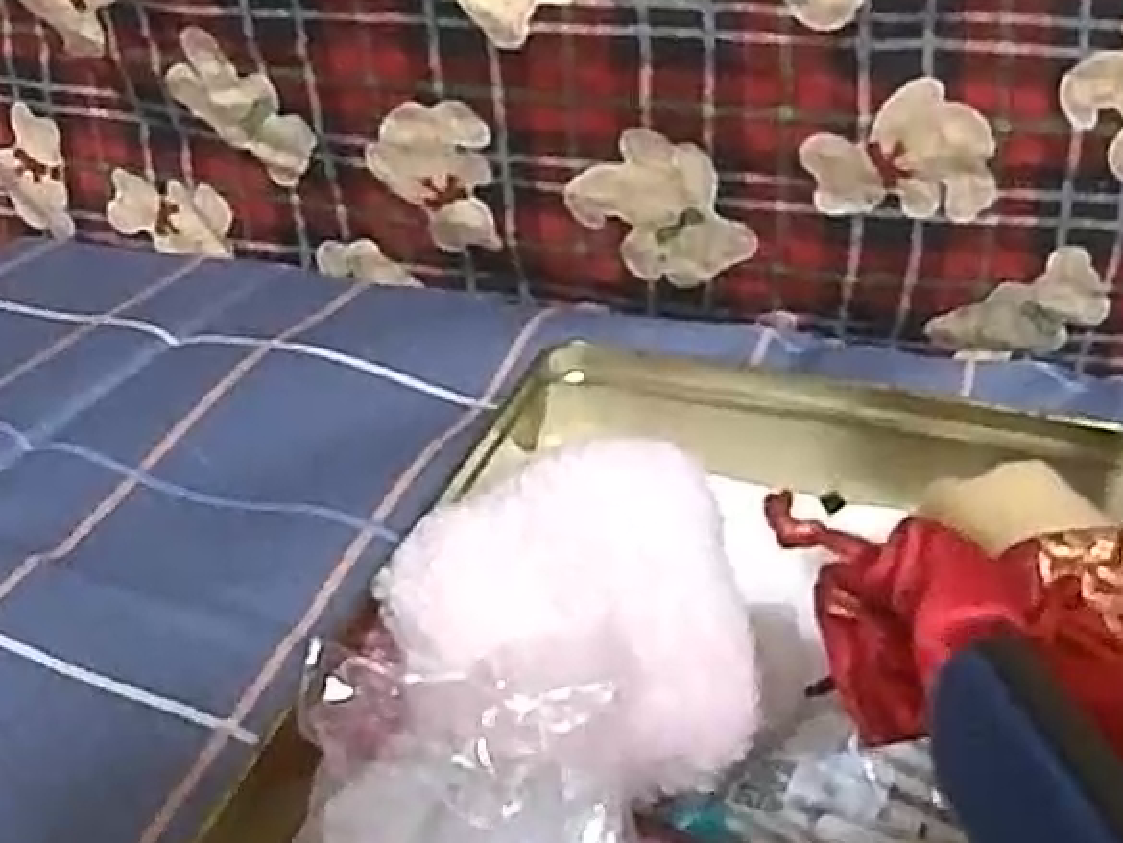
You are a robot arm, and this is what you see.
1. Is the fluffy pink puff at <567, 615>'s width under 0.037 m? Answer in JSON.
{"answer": false}
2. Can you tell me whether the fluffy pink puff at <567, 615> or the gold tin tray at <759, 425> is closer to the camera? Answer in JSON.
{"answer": "fluffy pink puff"}
